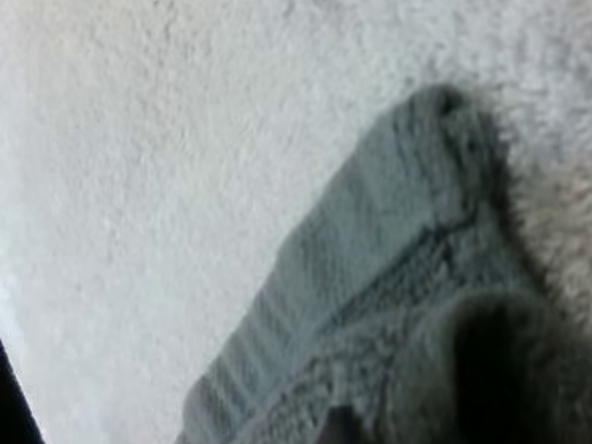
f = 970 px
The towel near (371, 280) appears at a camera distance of 6.2 inches.
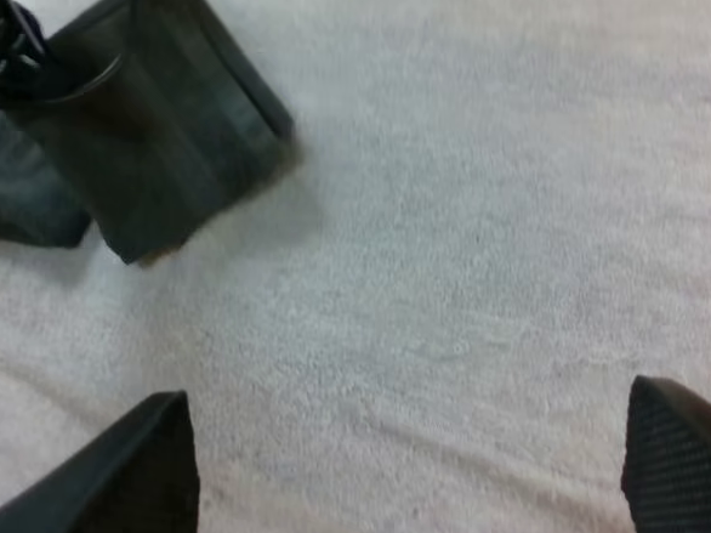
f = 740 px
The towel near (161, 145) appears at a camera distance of 19.6 inches.
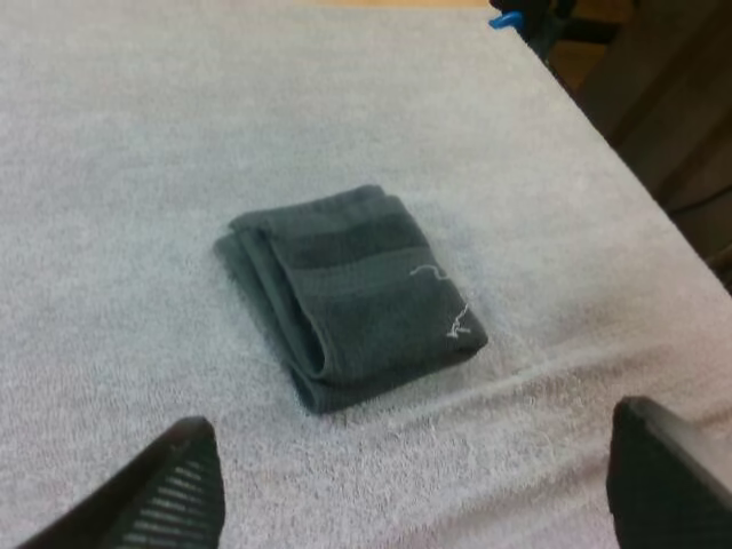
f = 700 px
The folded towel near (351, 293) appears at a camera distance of 18.0 inches.
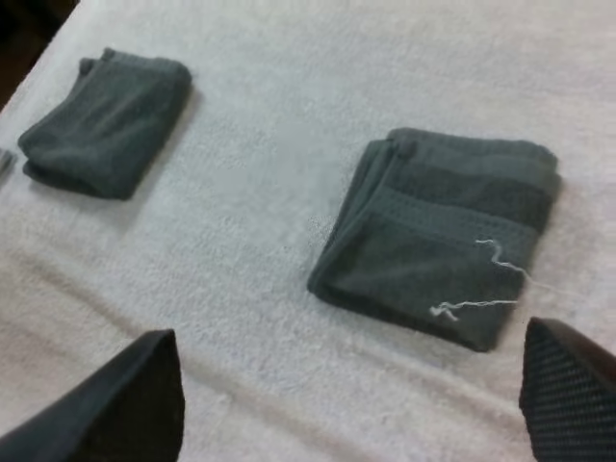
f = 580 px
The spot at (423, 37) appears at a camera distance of 21.2 inches.
